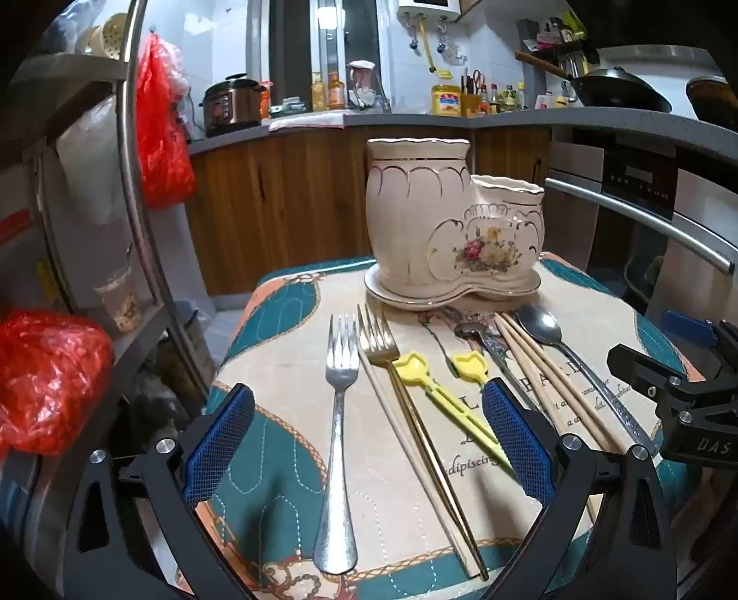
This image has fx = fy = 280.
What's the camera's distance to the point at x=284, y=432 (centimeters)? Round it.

15 cm or so.

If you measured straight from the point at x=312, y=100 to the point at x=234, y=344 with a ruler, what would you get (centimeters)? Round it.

Somewhere around 157 cm.

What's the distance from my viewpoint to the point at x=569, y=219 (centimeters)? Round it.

I'd estimate 53 cm.

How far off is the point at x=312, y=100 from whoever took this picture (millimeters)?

About 1258 mm from the camera.

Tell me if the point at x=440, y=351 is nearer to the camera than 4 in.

No.

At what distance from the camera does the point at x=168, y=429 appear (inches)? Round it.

I'd say 19 in.

